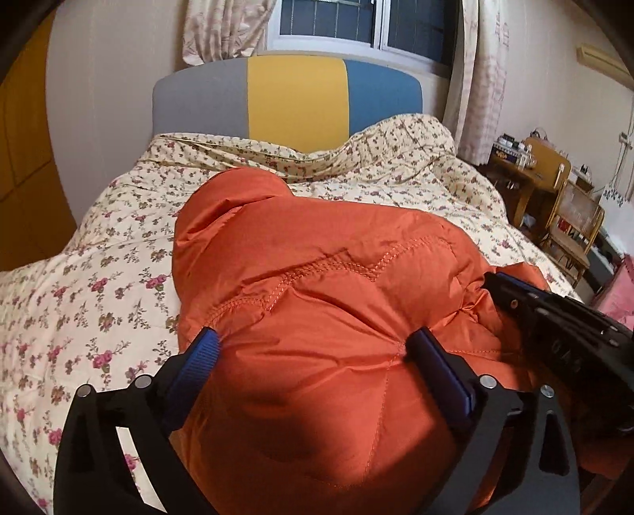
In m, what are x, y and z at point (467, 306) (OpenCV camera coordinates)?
(0.096, 0.026, 0.134)

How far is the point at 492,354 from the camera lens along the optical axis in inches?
4.35

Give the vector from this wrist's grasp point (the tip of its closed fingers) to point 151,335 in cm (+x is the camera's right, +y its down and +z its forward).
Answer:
(-17.9, 4.2, 8.3)

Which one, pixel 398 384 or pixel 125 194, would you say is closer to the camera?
pixel 398 384

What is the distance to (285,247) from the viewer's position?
11.8cm

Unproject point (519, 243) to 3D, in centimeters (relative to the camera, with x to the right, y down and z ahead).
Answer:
(43.3, -4.5, 39.3)

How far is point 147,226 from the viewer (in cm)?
45.5

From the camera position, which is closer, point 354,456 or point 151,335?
point 354,456

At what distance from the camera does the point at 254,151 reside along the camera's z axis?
759 mm

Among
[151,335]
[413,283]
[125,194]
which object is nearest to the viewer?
[413,283]

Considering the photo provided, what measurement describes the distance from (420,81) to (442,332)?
147.6 centimetres

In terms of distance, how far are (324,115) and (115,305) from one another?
89.2cm

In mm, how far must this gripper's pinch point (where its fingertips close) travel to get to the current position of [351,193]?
540

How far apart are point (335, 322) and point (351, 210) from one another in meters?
0.060

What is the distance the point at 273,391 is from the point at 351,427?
0.109 feet

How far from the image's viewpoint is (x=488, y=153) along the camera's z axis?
1.141 metres

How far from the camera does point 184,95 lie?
2.148 feet

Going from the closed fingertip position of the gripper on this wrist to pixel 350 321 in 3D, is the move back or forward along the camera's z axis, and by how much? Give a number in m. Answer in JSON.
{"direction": "back", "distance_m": 0.024}

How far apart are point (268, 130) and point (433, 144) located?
0.676 metres

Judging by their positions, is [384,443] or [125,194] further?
[125,194]

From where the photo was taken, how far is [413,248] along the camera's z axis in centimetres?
11.7

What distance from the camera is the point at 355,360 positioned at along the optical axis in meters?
0.097

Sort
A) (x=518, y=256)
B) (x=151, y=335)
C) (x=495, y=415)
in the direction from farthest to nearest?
(x=518, y=256), (x=151, y=335), (x=495, y=415)

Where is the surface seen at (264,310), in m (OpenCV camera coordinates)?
(-0.024, 0.020, 0.107)

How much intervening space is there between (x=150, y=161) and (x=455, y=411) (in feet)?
3.279

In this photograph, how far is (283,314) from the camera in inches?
4.12

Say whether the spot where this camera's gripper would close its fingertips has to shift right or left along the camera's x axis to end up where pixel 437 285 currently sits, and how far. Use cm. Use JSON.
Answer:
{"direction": "right", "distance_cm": 6.2}
